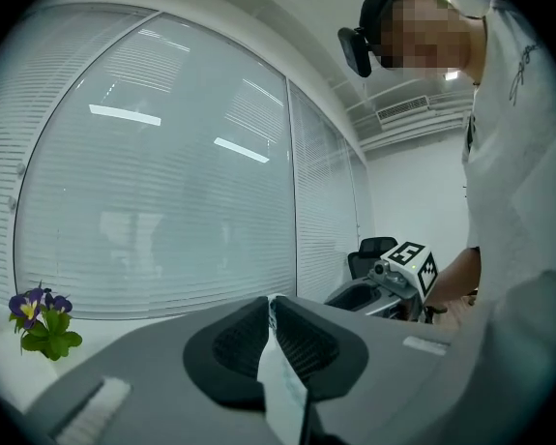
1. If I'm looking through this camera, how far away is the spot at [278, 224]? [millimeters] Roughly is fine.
685 mm
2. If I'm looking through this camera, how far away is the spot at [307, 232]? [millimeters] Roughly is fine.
831 mm
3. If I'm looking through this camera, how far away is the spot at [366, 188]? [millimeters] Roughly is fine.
2098 mm
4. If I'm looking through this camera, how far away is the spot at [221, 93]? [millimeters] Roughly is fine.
523 mm
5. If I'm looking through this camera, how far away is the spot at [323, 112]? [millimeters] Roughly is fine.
1283 mm
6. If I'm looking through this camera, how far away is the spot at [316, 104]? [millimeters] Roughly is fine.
1198 mm
